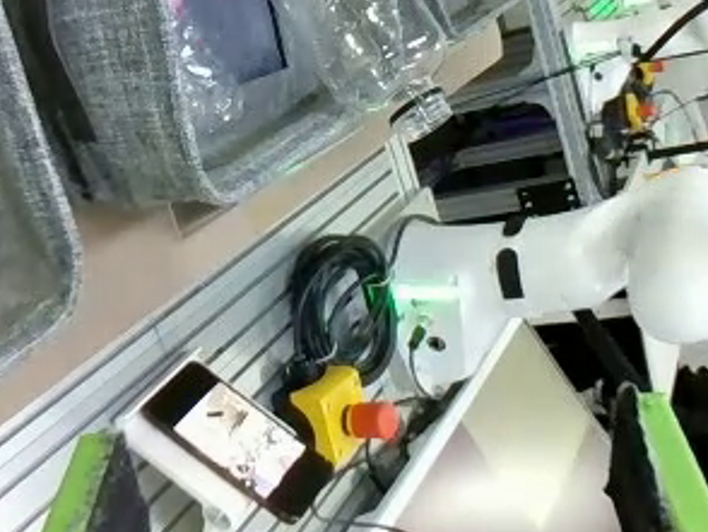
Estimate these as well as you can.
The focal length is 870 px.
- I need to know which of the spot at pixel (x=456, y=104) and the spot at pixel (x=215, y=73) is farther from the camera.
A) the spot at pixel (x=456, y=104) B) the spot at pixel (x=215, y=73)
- A)
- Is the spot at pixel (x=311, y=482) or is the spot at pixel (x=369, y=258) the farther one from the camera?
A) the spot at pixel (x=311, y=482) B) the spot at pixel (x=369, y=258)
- B)
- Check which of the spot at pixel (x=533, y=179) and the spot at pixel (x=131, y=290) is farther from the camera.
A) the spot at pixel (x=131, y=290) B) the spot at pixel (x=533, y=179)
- B)
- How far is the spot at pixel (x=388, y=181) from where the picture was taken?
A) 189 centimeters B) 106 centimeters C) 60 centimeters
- B)
